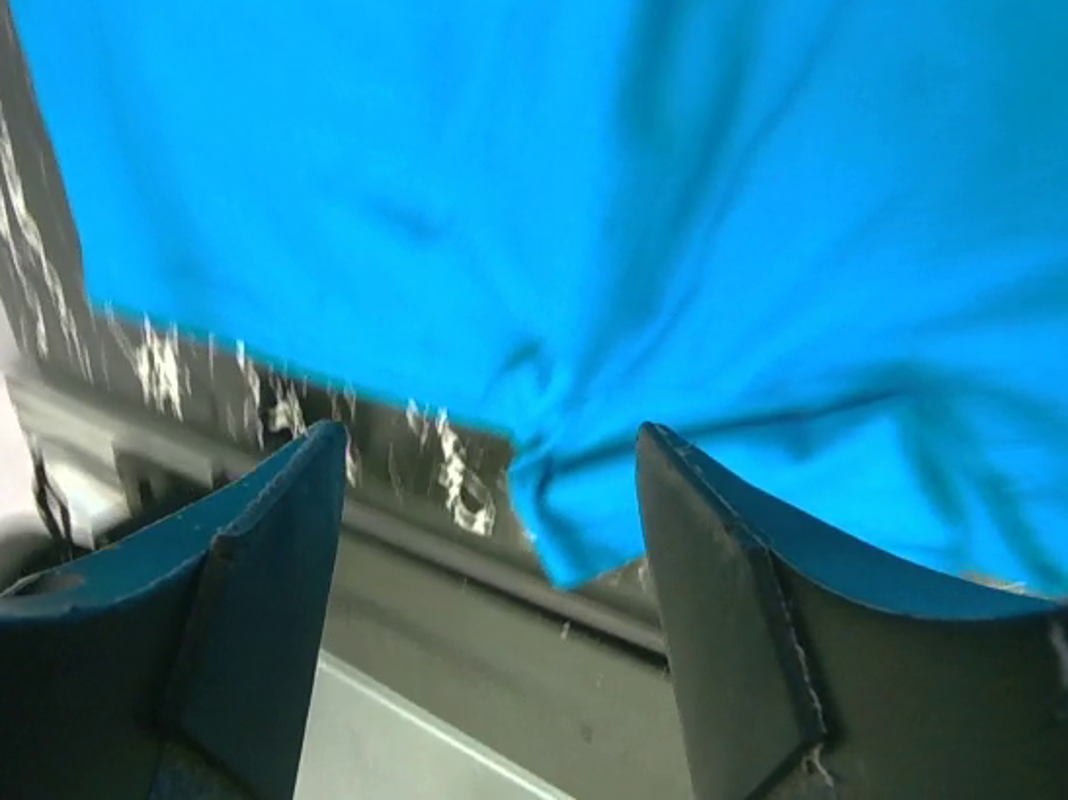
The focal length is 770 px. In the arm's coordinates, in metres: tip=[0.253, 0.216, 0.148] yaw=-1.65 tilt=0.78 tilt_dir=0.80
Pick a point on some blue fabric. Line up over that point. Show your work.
Blue fabric: pixel (727, 155)
Spot straight below the gripper: (739, 273)
Gap right in the image ≈ -0.006 m
Gap up in the image ≈ 0.037 m
Image right, in the arm's axes = (cos(yaw), sin(yaw)) = (cos(-1.65), sin(-1.65)) = (-0.079, -0.997)
Image up, in the arm's axes = (-sin(yaw), cos(yaw)) = (0.997, -0.079)
Move = gap right × image right + gap up × image up = -0.006 × (-0.079, -0.997) + 0.037 × (0.997, -0.079) = (0.037, 0.003) m
Target = tip + move = (0.253, 0.216) + (0.037, 0.003) = (0.290, 0.219) m
Length of the move = √(0.037² + 0.003²) = 0.037 m
Lined up already (within 0.02 m)? 0.037 ≥ 0.02, so no
